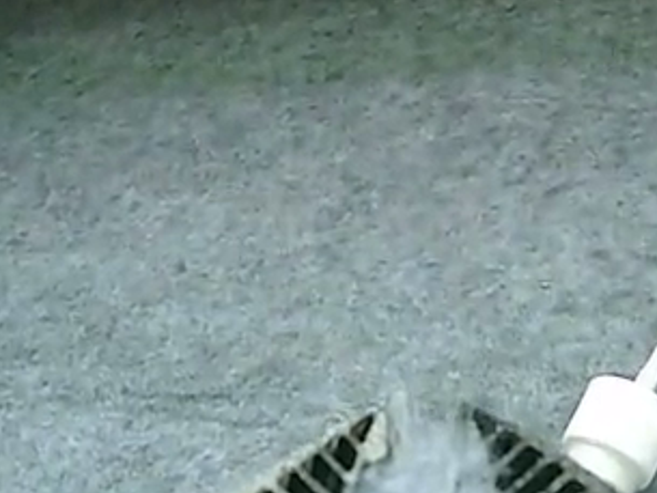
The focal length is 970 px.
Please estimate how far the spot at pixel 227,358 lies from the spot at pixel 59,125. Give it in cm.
About 14.6 cm, straight-line.
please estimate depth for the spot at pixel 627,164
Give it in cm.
The depth is 29.1 cm.
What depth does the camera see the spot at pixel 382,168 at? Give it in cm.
Roughly 32.0 cm.
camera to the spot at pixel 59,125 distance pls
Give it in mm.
The depth is 384 mm.
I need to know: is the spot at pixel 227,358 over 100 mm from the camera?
Yes.
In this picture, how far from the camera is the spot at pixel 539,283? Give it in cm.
Maybe 26.9 cm.
